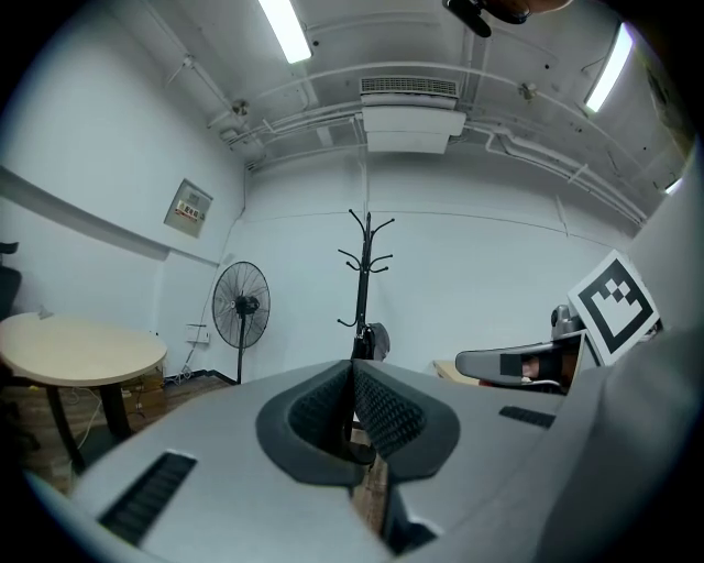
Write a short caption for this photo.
Compare the coat stand seen at (363, 287) with the surface at (420, 328): which one is closer to the camera? Answer in JSON. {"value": "coat stand seen at (363, 287)"}
how far away is the pedestal fan seen at (239, 304) from the surface at (440, 140)
I need it in feet. Answer in JSON. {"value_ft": 8.7}
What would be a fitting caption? Gripper's fisheye view of an office room
camera to the surface at (268, 136) distance pls
I need it in feet. Answer in JSON. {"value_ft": 5.6}
What's the depth of the pedestal fan seen at (239, 304) in this frame? I need it in feet. Answer in JSON. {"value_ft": 4.5}
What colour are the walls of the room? White
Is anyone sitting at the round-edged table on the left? No, nobody is sitting at that table.
